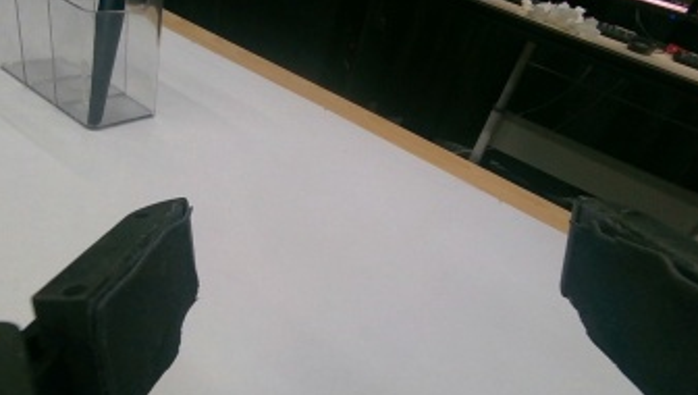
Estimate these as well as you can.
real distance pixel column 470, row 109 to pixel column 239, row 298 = 2.004 meters
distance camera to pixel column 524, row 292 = 0.318 meters
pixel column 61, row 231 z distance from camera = 0.243 meters
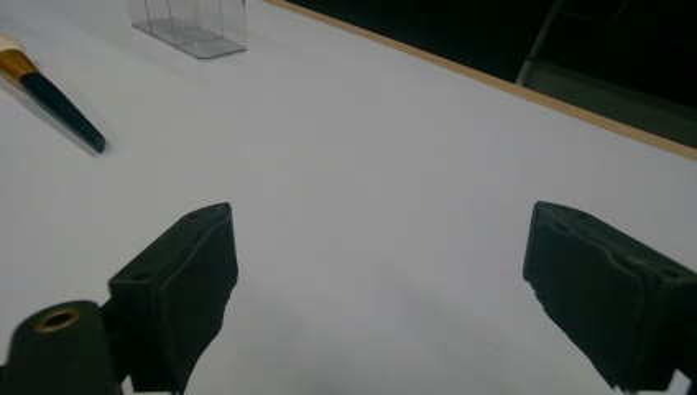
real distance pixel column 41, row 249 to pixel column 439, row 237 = 0.205 meters
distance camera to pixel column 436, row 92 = 0.372 meters
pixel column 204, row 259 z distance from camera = 0.077 meters
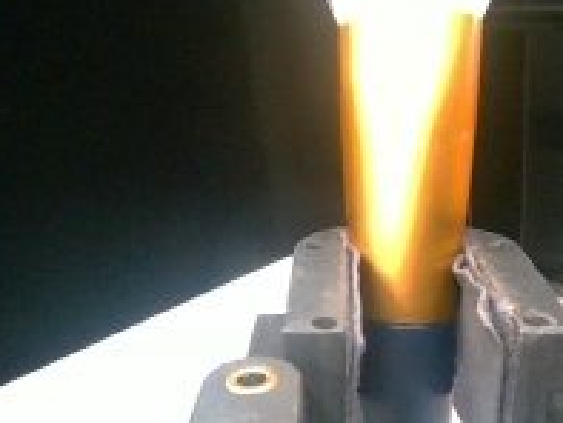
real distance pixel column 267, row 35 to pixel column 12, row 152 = 0.430 meters
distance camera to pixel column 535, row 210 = 1.469 meters
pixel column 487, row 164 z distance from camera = 1.354 meters
